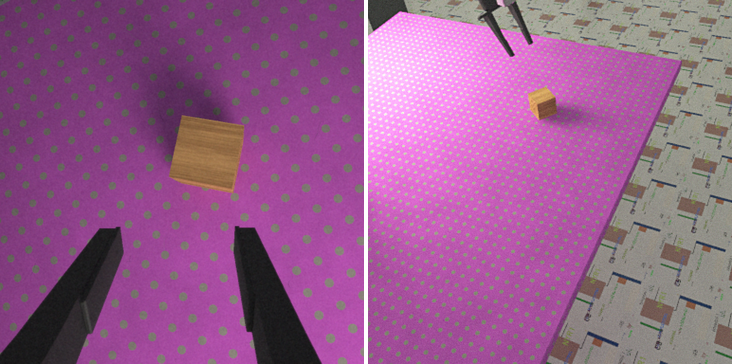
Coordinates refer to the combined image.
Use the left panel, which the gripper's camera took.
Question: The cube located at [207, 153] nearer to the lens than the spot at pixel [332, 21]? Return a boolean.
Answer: True

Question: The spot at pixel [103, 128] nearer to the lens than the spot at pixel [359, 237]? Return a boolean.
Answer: False

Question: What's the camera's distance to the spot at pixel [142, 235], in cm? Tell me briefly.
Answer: 28.0 cm, roughly.

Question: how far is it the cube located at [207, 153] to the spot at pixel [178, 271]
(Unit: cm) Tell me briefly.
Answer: Just about 11.6 cm.

